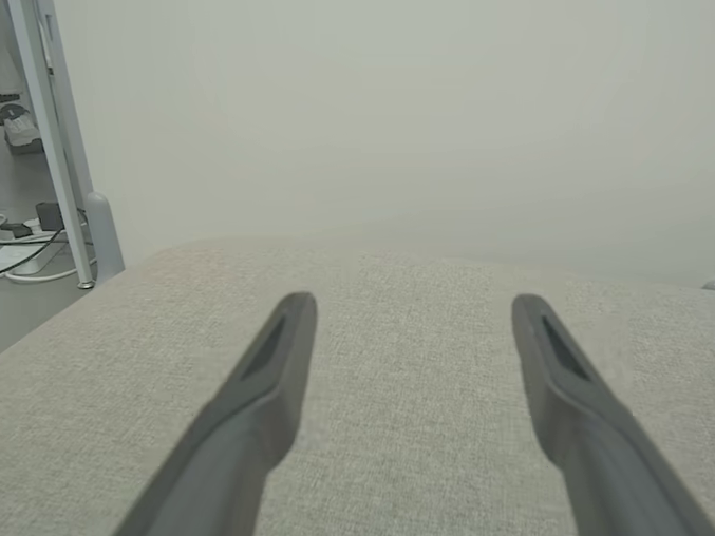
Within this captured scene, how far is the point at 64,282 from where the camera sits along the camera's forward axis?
125.7cm

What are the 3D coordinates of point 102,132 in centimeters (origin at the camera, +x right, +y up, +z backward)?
(-39.2, 21.0, -86.3)

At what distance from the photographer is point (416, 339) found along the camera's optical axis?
1.074 ft

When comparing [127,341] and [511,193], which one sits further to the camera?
[511,193]

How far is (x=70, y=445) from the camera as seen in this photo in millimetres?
267

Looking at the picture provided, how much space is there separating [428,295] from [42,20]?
76.5 centimetres

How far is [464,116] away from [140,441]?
1.801 feet

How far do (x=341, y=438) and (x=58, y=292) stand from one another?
3.788 ft

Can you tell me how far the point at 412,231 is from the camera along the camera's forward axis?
0.77 meters

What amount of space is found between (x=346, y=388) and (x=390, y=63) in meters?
0.50

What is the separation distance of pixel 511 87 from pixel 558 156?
0.11 metres

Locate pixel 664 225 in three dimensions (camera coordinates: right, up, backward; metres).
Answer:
(0.407, 0.057, -0.644)

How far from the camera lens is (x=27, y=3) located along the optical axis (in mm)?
831

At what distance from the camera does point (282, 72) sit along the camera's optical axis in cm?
72.0

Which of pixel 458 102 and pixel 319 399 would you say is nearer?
pixel 319 399

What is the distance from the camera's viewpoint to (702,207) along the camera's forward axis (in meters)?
0.62

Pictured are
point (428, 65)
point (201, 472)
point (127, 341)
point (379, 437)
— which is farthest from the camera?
point (428, 65)

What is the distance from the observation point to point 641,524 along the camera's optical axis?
56mm

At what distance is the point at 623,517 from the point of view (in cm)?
5.8

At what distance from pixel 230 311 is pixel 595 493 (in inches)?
12.93

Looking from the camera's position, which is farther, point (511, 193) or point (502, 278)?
point (511, 193)

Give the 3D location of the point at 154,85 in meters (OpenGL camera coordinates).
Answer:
(-0.290, 0.263, -0.794)

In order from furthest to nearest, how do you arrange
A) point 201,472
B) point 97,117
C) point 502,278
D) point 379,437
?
point 97,117 → point 502,278 → point 379,437 → point 201,472
